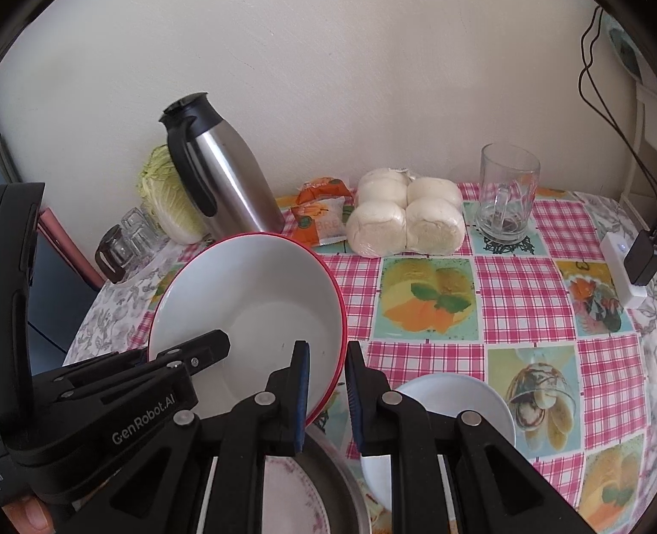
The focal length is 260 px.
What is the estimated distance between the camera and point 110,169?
0.572 meters

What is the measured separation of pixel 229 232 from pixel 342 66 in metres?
0.337

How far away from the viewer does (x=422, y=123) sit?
1.266ft

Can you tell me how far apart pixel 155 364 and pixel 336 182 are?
15.70 inches

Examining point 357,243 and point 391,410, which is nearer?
point 391,410

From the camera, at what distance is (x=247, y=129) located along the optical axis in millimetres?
456

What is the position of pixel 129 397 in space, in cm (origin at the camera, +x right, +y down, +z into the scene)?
(-6.2, 4.0, 5.6)

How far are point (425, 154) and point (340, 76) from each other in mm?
205

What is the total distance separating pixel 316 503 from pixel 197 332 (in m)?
0.150

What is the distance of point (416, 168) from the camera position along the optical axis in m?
0.453

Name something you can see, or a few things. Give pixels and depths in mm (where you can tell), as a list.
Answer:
- glass mug [506, 193]
- metal basin [349, 491]: 128 mm
- flowered plate [290, 500]: 150 mm
- pale blue bowl [457, 397]: 168 mm

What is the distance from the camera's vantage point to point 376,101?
0.376m

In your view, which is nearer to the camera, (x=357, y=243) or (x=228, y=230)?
(x=357, y=243)

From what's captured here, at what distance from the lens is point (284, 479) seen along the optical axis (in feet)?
0.521

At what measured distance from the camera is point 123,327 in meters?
0.401

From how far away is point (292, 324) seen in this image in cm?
16.7

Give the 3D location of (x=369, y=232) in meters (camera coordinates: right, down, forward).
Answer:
(0.049, -0.042, 0.308)

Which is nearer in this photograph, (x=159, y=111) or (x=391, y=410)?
(x=391, y=410)
